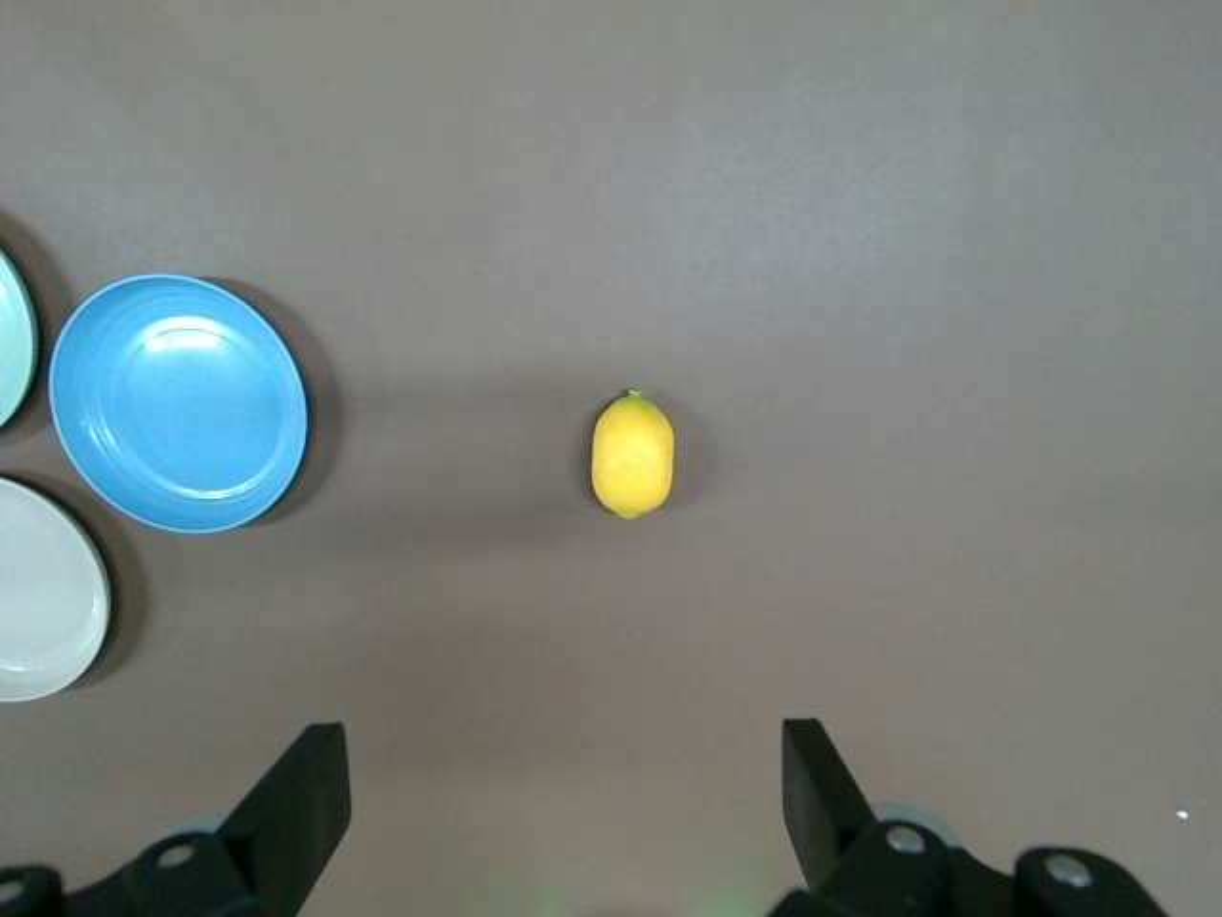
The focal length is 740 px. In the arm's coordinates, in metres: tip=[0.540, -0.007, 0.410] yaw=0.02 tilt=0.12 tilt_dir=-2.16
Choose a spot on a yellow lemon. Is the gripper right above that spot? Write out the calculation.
Yellow lemon: pixel (631, 455)
Going straight down, the gripper lands at: (629, 436)
Gap right in the picture ~ 0.001 m
Gap up in the picture ~ -0.013 m
Picture right, in the arm's axes = (cos(yaw), sin(yaw)) = (cos(0.02), sin(0.02)) = (1.000, 0.020)
Picture up, in the arm's axes = (-sin(yaw), cos(yaw)) = (-0.020, 1.000)
Move = gap right * picture right + gap up * picture up = 0.001 * (1.000, 0.020) + (-0.013) * (-0.020, 1.000) = (0.001, -0.013) m
New position = tip + move = (0.540, -0.007) + (0.001, -0.013) = (0.541, -0.020) m
Distance to move = sqrt(0.001**2 + (-0.013)**2) = 0.013 m
Lined up (within 0.02 m)? 0.013 < 0.02, so yes
